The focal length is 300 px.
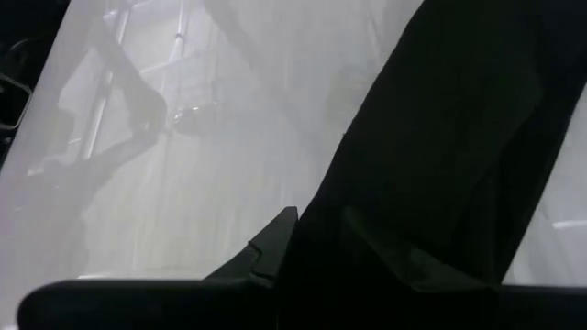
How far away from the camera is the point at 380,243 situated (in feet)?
0.252

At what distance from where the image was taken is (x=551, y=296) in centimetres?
3.5

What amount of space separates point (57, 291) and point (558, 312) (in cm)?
6.0

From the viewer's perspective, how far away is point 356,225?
0.294 feet

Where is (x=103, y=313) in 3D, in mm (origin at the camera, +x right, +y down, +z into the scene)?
(-23, 18, 36)

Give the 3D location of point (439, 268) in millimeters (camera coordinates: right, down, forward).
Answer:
(32, 22, 64)

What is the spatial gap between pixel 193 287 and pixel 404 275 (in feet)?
0.146

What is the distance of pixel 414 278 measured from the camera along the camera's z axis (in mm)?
60

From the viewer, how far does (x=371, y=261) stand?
0.254 ft

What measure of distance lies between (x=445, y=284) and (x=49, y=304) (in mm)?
63

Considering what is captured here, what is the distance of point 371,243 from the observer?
0.078 m

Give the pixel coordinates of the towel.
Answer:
(440, 157)

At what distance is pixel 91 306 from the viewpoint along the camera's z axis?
36mm

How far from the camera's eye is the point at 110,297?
35 mm
